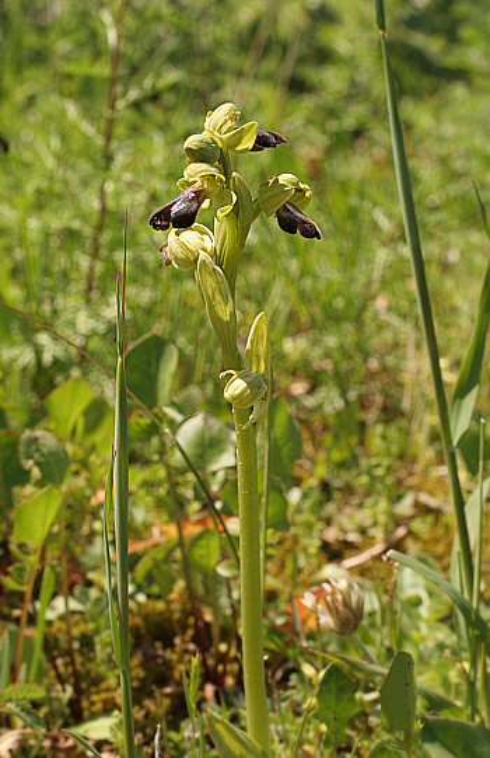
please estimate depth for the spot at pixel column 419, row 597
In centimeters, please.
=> approximately 38.2 cm
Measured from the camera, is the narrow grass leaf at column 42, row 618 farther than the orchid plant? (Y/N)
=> Y
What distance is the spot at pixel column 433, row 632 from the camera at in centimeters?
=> approximately 37.6 cm
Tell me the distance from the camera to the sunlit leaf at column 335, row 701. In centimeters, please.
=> approximately 29.7 cm
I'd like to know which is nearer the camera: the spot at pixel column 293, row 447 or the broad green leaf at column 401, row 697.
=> the broad green leaf at column 401, row 697
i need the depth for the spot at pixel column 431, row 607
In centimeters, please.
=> approximately 38.3 cm
